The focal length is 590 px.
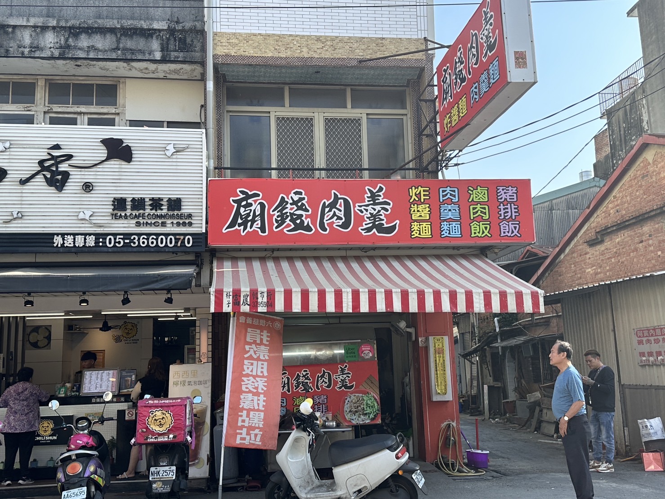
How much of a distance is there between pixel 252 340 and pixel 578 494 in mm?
4540

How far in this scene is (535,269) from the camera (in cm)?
1898

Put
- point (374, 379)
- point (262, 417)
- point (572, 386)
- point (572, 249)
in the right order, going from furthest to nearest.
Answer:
point (572, 249), point (374, 379), point (262, 417), point (572, 386)

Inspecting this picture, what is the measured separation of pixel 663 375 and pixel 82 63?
11765 millimetres

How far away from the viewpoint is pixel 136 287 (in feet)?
28.6

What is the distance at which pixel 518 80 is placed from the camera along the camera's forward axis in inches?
318

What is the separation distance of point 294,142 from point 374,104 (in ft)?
6.14

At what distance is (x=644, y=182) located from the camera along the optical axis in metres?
12.5

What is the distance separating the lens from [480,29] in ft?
29.6

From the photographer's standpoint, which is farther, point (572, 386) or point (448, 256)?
point (448, 256)

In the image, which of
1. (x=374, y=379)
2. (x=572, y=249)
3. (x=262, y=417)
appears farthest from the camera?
(x=572, y=249)

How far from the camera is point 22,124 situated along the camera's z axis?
9.55m

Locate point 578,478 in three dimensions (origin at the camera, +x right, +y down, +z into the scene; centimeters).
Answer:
(269, 249, 646)

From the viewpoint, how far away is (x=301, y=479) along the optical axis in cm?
729

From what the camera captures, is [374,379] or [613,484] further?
[374,379]

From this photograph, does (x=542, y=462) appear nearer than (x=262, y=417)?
No

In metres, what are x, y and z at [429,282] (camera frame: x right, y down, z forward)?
(1.48, 0.51, 9.05)

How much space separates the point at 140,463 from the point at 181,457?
6.13 feet

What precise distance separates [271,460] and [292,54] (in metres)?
7.26

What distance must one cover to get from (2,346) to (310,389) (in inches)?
265

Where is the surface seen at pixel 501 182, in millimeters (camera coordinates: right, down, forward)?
(2920, -1157, 10234)

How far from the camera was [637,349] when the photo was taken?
10.9 m

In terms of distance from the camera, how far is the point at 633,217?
505 inches
